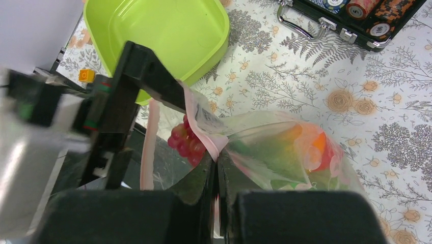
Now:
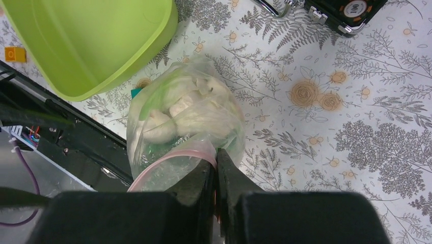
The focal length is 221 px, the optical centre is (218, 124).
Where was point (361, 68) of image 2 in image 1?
[390, 78]
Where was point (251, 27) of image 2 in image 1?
[289, 48]
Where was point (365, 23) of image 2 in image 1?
[390, 39]
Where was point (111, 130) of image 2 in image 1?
[160, 137]
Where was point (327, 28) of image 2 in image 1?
[356, 47]
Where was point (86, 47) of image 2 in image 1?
hidden
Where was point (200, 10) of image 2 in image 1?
[246, 37]
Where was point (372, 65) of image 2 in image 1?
[400, 75]
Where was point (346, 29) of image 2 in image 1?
[374, 44]
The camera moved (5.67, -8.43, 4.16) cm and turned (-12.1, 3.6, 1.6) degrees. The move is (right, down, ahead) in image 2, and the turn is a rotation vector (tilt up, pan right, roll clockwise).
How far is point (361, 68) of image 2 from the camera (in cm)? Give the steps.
Same point in image 1: (390, 78)
Lens distortion: small
With the camera's turn undone = (390, 78) rotated by (12.1, -3.6, -1.6) degrees = (378, 25)
Shift in y = 25 − 68 = -43 px
Pixels from centre = 25 − 124 = -99 px
Depth = (focal length × move down − pixels from centre × move ahead) ÷ shift = (221 × (-8.43) − (-99) × 4.16) ÷ (-43) = (-1863.03 − (-411.84)) ÷ (-43) = -1451.19 ÷ (-43) = 33.7 cm
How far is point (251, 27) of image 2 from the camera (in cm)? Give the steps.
Same point in image 1: (289, 48)
Lens distortion: small
With the camera's turn undone = (289, 48) rotated by (12.1, -3.6, -1.6) degrees = (277, -9)
Shift in y = -9 − 27 = -36 px
Pixels from centre = -9 − 124 = -133 px
Depth = (focal length × move down − pixels from centre × move ahead) ÷ shift = (221 × (-8.43) − (-133) × 4.16) ÷ (-36) = (-1863.03 − (-553.28)) ÷ (-36) = -1309.75 ÷ (-36) = 36.4 cm
